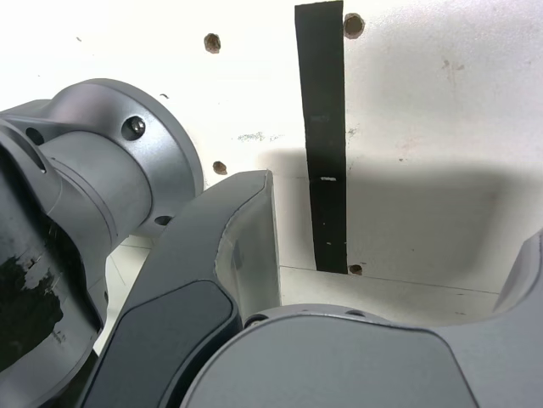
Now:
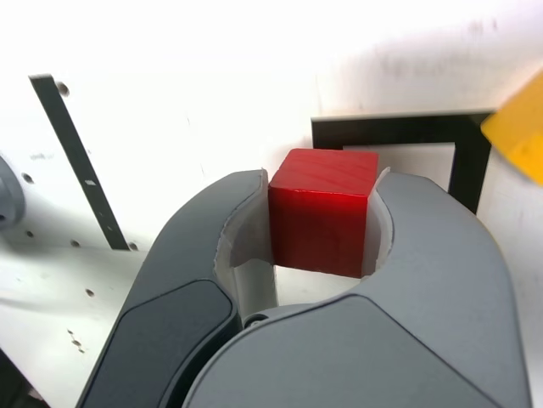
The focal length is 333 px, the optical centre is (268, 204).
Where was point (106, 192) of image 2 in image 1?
[350, 194]
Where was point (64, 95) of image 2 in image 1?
[349, 37]
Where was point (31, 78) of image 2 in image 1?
[298, 6]
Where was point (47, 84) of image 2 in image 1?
[326, 17]
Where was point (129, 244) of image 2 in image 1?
[350, 265]
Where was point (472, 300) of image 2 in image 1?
out of view
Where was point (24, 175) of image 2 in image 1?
[216, 164]
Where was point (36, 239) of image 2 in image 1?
hidden
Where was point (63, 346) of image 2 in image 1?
hidden
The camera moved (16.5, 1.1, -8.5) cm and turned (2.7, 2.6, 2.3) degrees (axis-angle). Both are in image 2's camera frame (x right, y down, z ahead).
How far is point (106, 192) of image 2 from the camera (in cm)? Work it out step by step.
In image 1: (350, 194)
Lens distortion: small
Without the rotation = (350, 194) rotated by (-2.7, -2.6, -2.3) degrees = (334, 207)
Shift in x = 334 − 106 = 228 px
Pixels from centre = 334 − 268 = 66 px
Depth = (focal length × move right − pixels from centre × move ahead) ÷ shift = (333 × 16.5 − 66 × (-8.5)) ÷ 228 = (5494.5 − (-561)) ÷ 228 = 6055.5 ÷ 228 = 26.6 cm
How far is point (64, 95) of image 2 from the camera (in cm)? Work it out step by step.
In image 1: (349, 37)
Lens distortion: small
Without the rotation = (349, 37) rotated by (-2.7, -2.6, -2.3) degrees = (325, 55)
Shift in x = 325 − 64 = 261 px
Pixels from centre = 325 − 268 = 57 px
Depth = (focal length × move right − pixels from centre × move ahead) ÷ shift = (333 × 16.5 − 57 × (-8.5)) ÷ 261 = (5494.5 − (-484.5)) ÷ 261 = 5979 ÷ 261 = 22.9 cm
